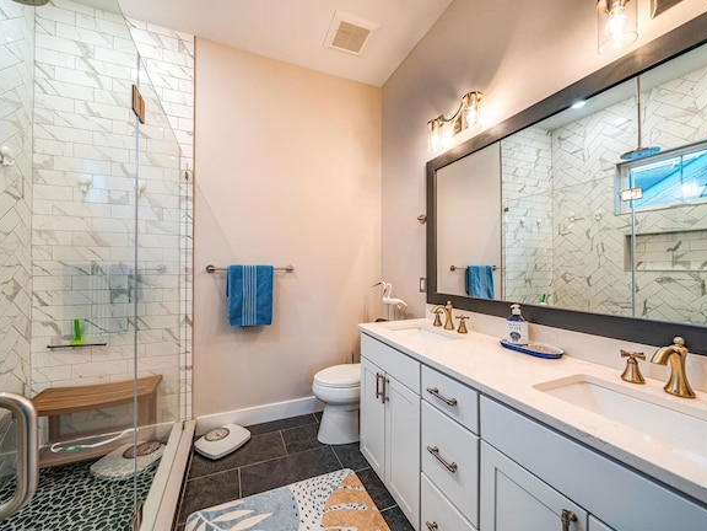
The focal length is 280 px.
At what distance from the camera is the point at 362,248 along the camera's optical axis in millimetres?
2475

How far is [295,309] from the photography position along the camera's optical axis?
226cm

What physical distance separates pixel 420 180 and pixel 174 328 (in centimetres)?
200

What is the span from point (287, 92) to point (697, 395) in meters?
2.68

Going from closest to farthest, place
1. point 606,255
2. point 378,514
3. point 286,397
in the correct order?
1. point 606,255
2. point 378,514
3. point 286,397

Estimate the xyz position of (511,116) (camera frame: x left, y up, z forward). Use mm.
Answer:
(-776, 739, 1397)

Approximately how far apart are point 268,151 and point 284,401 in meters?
1.96

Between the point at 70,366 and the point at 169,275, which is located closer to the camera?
the point at 70,366

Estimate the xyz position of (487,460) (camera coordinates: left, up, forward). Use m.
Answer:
(-0.40, -0.59, 0.85)

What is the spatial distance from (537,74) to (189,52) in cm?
219

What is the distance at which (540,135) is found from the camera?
1271mm

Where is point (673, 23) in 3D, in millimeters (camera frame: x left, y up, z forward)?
(-978, 740, 876)

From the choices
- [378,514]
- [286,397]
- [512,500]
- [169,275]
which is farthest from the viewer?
[286,397]

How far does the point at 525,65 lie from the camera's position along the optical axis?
4.35 ft

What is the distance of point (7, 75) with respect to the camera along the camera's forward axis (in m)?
1.25

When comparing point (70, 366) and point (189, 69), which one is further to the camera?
point (189, 69)

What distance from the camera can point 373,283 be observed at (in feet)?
8.27

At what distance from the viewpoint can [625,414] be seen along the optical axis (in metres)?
0.84

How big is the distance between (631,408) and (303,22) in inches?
99.8

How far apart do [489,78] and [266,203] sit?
64.2 inches

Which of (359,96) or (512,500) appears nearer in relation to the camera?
(512,500)

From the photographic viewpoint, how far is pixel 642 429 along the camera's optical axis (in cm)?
80

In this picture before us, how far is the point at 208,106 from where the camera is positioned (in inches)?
78.0
